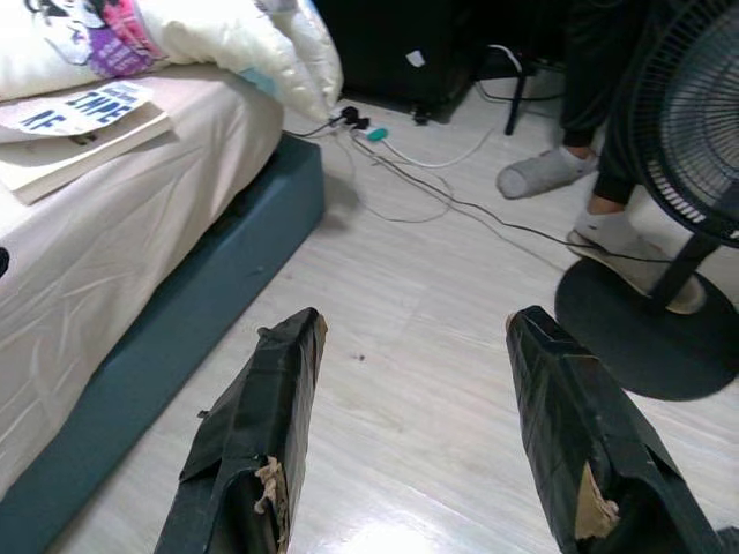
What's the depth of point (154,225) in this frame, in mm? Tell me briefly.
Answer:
The depth of point (154,225) is 631 mm.
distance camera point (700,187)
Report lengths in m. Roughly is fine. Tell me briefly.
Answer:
The camera is separated from point (700,187) by 0.62 m.
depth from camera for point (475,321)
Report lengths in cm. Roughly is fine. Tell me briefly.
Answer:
The distance from the camera to point (475,321) is 90 cm.
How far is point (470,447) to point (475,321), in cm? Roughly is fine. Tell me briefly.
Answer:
The direct distance between point (470,447) and point (475,321) works out to 24 cm.
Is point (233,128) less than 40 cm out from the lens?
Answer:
no
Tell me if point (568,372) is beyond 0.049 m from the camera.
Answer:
yes
